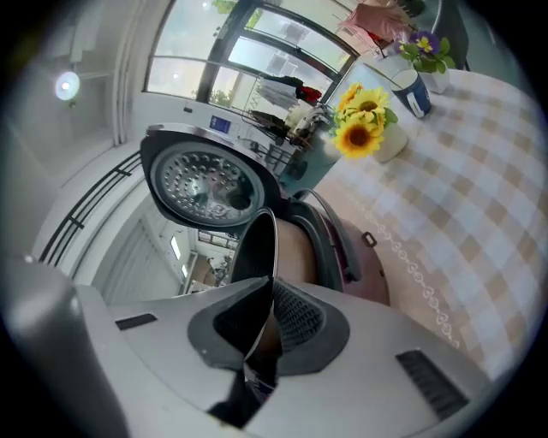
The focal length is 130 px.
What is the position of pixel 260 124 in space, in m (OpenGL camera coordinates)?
(-0.271, 1.927, -2.360)

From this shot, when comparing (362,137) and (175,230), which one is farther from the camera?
(175,230)

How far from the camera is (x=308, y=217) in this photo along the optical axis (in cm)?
18.3

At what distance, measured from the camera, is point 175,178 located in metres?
0.205

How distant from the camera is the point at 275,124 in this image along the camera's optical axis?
2099 millimetres

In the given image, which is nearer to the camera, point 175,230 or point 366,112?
point 366,112

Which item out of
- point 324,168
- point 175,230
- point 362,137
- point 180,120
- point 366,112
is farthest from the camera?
point 175,230

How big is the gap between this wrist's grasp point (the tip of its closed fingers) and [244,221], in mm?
223

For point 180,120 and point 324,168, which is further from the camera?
point 180,120

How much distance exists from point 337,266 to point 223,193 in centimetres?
23.8

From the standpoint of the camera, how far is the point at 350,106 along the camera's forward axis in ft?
0.614

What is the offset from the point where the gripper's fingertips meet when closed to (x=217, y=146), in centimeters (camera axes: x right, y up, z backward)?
(-7.0, 15.0, -5.2)

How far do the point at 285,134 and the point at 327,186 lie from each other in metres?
2.515

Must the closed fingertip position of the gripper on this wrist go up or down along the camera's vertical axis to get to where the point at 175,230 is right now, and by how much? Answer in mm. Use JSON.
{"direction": "down", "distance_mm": 384}

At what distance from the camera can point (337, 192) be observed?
0.387 meters

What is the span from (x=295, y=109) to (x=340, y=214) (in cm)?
293.9

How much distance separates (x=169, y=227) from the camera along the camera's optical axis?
294.9 centimetres

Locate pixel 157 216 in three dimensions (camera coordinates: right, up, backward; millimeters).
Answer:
(-2511, 15, -2233)

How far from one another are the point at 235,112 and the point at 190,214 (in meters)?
3.063

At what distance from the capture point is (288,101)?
1.881 metres

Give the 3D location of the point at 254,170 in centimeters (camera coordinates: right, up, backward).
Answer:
(-3.0, 7.3, -19.6)

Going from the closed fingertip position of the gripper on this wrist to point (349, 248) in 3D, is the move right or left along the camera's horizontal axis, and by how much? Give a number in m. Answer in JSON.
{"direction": "right", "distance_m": 0.092}

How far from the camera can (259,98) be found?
2.094 metres

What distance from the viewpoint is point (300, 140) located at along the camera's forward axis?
2463 millimetres

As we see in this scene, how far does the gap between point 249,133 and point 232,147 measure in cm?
294.6

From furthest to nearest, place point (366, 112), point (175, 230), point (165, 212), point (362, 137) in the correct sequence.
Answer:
point (175, 230), point (165, 212), point (362, 137), point (366, 112)

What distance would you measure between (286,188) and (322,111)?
68.94 inches
